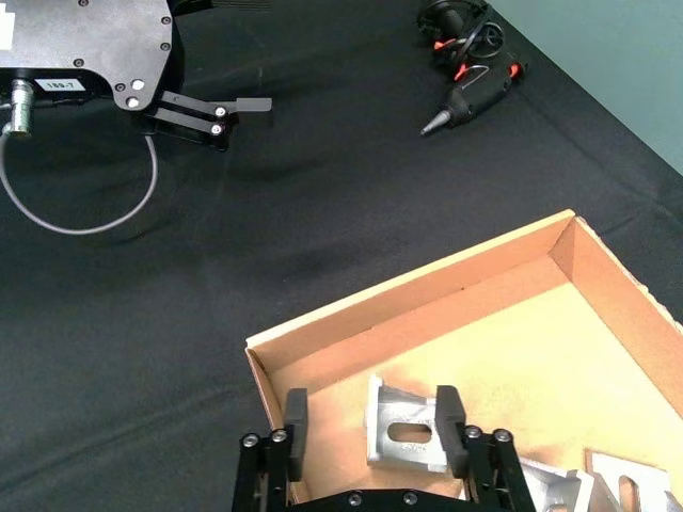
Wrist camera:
(1) Distance, the spot at pixel (523,75) to the spot at pixel (195,223)?
A. 0.299 m
B. 0.171 m
Solution: A
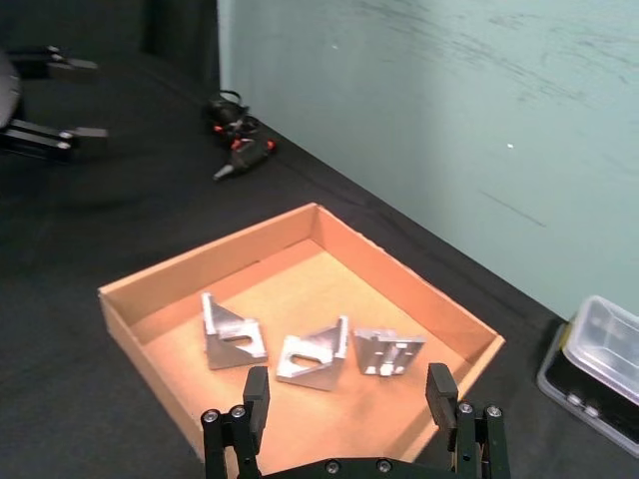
(2) Distance, the spot at pixel (308,135) to the spot at pixel (292,168)?
A. 0.109 m
B. 0.446 m
C. 0.279 m
D. 0.174 m
Solution: B
